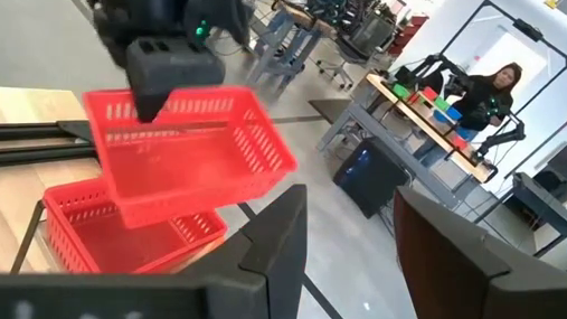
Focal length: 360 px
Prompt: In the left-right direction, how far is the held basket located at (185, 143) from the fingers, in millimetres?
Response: Left by 138 mm.

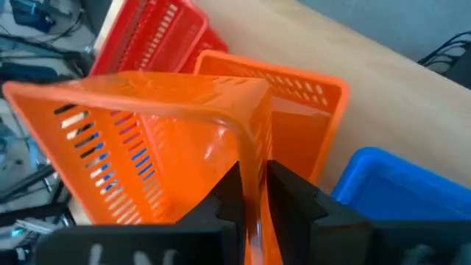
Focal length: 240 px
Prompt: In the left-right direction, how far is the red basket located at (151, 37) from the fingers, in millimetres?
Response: Left by 109 mm.

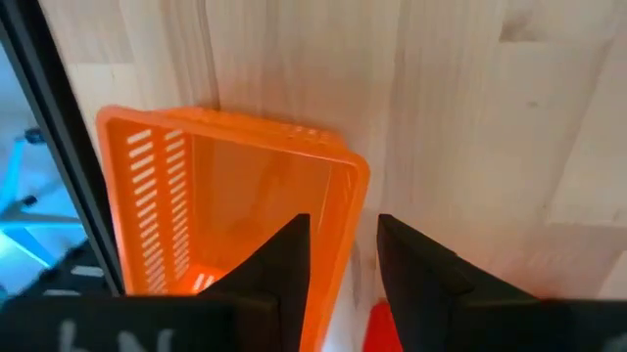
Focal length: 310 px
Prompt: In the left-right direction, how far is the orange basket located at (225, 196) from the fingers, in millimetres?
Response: Left by 68 mm.

